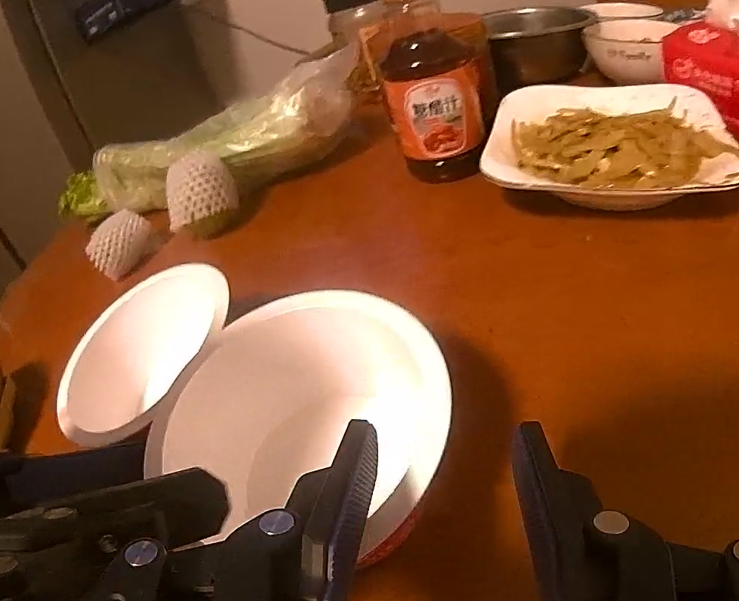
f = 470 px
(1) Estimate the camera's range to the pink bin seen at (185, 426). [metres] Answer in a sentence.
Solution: No pink bin in view, so I can't say.
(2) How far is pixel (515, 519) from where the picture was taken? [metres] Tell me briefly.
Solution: Roughly 0.142 metres from the viewpoint.
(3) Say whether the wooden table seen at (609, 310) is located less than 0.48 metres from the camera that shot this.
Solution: Yes
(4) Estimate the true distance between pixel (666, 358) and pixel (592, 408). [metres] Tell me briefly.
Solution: Around 0.041 metres, point to point.
